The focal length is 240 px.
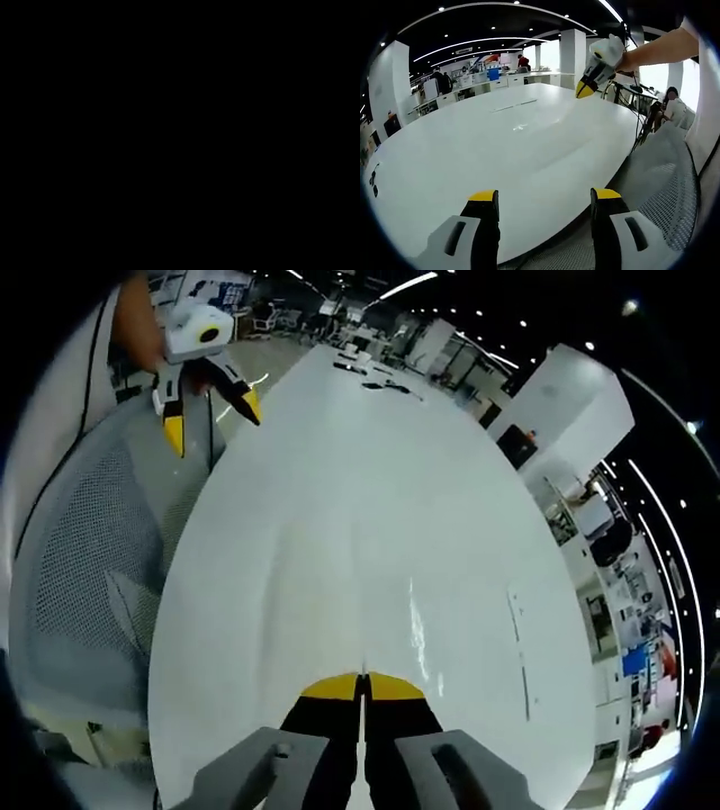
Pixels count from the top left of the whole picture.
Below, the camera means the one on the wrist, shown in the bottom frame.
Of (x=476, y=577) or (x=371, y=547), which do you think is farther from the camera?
(x=476, y=577)

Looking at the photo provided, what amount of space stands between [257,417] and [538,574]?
0.745 m

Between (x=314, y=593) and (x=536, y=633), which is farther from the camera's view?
(x=536, y=633)

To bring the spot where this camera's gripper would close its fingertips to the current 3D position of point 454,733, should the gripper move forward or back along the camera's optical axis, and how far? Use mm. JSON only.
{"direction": "back", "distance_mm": 72}

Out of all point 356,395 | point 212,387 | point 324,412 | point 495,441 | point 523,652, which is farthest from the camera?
point 495,441

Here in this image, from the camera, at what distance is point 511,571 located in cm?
48.0

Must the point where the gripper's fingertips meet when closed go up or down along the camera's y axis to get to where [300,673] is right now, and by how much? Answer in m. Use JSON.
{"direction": "down", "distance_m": 0.061}

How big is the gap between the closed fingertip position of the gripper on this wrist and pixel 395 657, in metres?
0.161

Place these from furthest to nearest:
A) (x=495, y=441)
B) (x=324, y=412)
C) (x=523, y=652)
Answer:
(x=495, y=441), (x=324, y=412), (x=523, y=652)

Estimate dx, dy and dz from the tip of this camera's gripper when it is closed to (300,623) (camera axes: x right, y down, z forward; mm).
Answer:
(-76, 14, 121)

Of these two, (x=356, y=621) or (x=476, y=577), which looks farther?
(x=476, y=577)

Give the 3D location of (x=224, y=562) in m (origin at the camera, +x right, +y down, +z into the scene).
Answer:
(-0.157, 0.001, 0.244)

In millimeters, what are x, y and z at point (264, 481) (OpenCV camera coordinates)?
(-146, -120, 324)

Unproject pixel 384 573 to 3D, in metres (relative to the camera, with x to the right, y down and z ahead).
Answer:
(0.033, 0.017, 0.328)

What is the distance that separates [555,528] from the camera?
225.2cm

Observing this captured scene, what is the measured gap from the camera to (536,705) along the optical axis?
0.316 metres

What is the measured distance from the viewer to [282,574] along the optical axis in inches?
10.56

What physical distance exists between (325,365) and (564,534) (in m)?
3.003

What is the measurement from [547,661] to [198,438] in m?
0.824

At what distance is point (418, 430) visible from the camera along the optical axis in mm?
663

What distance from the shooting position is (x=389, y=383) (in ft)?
2.768

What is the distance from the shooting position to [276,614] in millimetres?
243

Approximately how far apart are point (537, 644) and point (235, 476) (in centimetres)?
66.8

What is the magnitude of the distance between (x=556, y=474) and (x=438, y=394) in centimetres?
193.3

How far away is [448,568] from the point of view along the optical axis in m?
0.387

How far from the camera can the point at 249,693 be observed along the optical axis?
190 millimetres

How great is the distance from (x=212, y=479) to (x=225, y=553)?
5.27 inches
